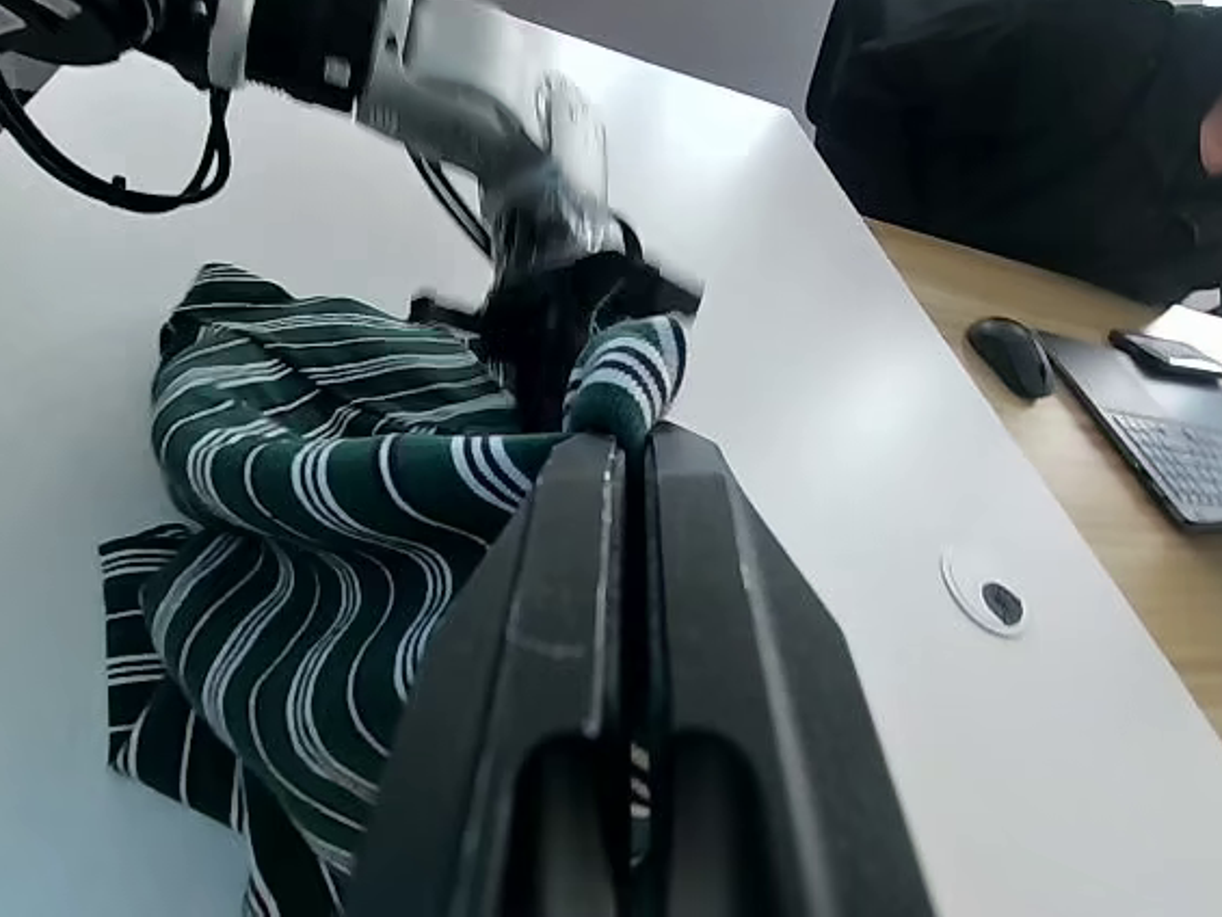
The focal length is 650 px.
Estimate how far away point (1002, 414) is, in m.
0.613
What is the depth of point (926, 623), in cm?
39.5
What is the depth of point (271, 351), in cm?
32.3
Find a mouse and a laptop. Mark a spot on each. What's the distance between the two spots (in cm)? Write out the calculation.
Mouse: pixel (1015, 357), depth: about 66.7 cm
Laptop: pixel (1205, 450), depth: about 68.0 cm
Offset across the image: about 22.9 cm
Depth offset = 68.0 - 66.7 = 1.3 cm
Distance = sqrt(offset across the image^2 + depth offset^2) = sqrt(22.9^2 + 1.3^2) = 22.9 cm
